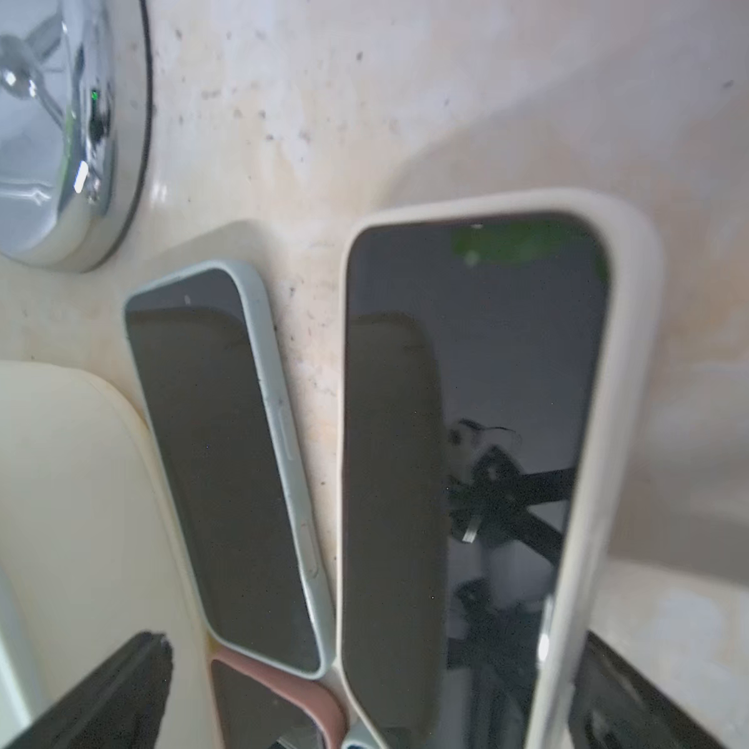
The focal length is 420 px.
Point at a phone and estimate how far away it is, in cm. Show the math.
Pixel: (198, 318)
Edge pixels: (186, 269), (278, 667)
Apparent span = √((278 - 186)² + (667 - 269)²) = 408 px
True span ≈ 15.3 cm
Distance from the camera = focal length × true span / apparent span = 420 × 15.3 / 408 = 15.8 cm
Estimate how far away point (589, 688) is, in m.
0.077
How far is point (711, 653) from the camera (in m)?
0.098
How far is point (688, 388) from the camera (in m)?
0.089
